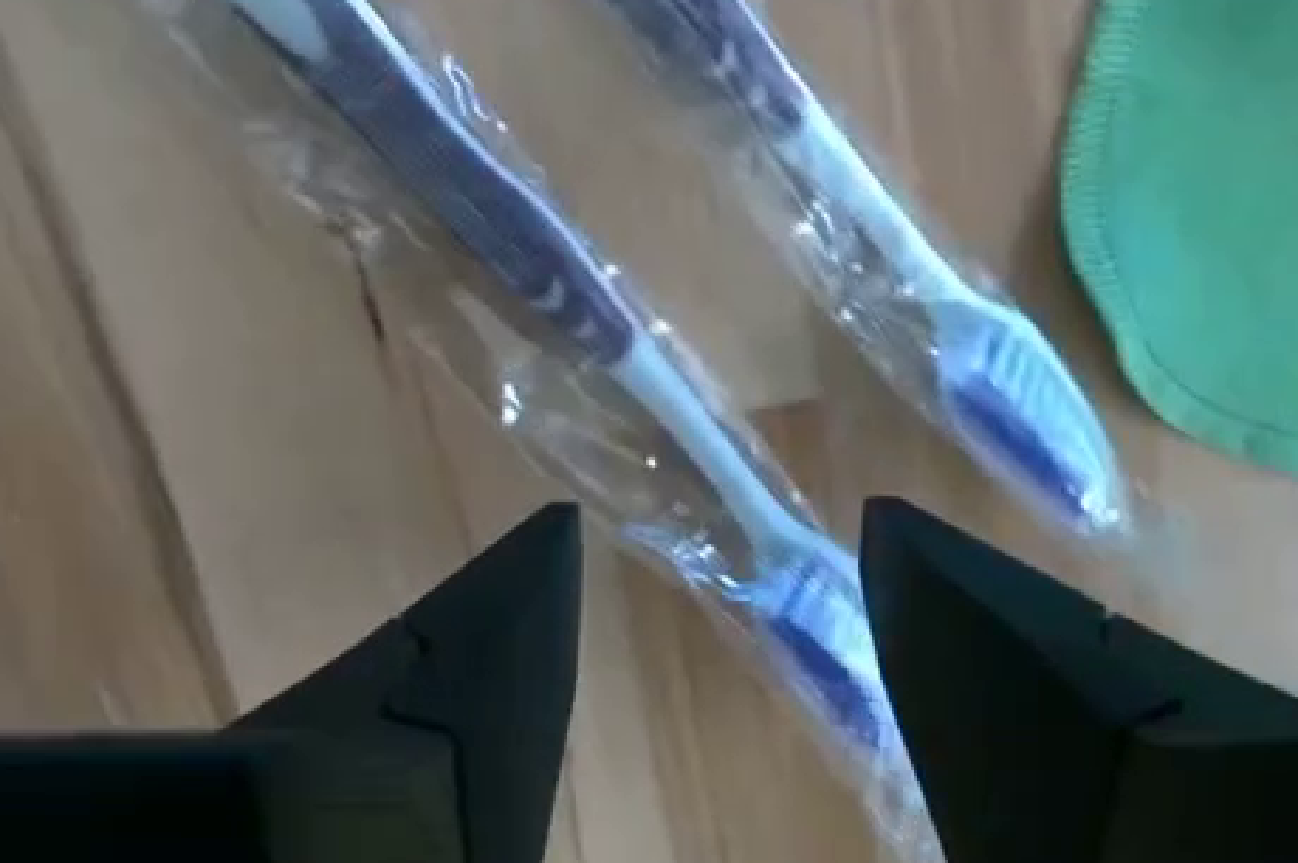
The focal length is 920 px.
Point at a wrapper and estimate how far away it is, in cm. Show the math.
Position in the image: (371, 131)
Edges: (466, 390), (610, 263)
Apparent size = √((610 − 466)² + (390 − 263)²) = 192 px
Real size ≈ 2.3 cm
Depth = focal length × real size ÷ apparent size = 920 × 2.3 ÷ 192 = 11.0 cm
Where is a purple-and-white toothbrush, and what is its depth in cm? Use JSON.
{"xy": [1005, 390], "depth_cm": 11.2}
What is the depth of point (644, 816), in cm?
12.4
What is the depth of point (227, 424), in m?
0.108
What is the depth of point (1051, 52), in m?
0.113
